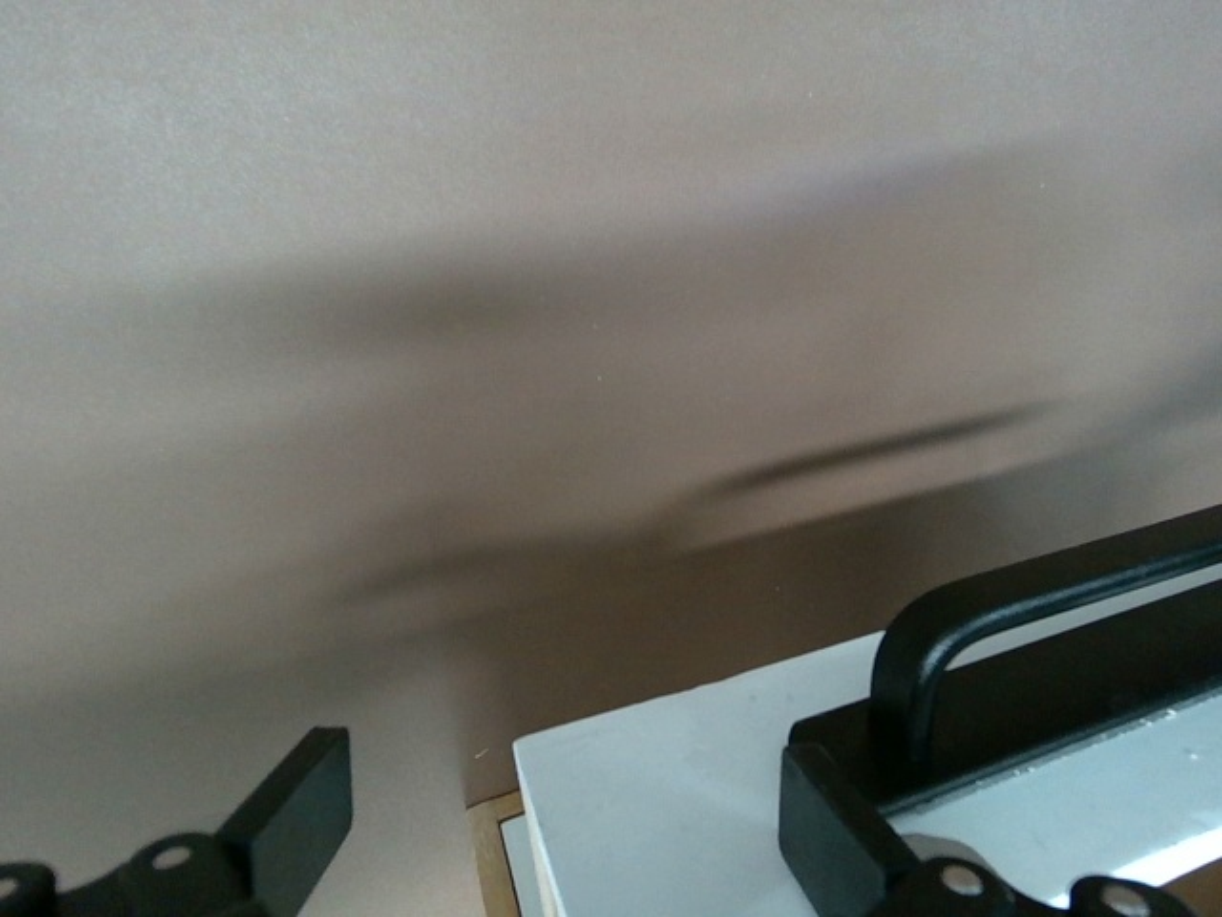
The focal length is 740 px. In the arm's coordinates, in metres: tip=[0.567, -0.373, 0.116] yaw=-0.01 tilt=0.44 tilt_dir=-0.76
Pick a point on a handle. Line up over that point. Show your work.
Handle: pixel (1012, 597)
Going straight down, the gripper lands at: (478, 520)
Gap right in the picture ≈ 0.095 m
Gap up in the picture ≈ 0.032 m (measured in the arm's xy plane; from this camera angle, the point appears below the landing spot)
Picture right, in the arm's axes = (cos(yaw), sin(yaw)) = (cos(-0.01), sin(-0.01)) = (1.000, -0.010)
Picture up, in the arm's axes = (-sin(yaw), cos(yaw)) = (0.010, 1.000)
Move = gap right × picture right + gap up × picture up = 0.095 × (1.000, -0.010) + 0.032 × (0.010, 1.000) = (0.095, 0.031) m
New position = tip + move = (0.567, -0.373) + (0.095, 0.031) = (0.662, -0.342) m
Length of the move = √(0.095² + 0.031²) = 0.100 m
Already lined up (within 0.02 m)? 0.100 ≥ 0.02, so no
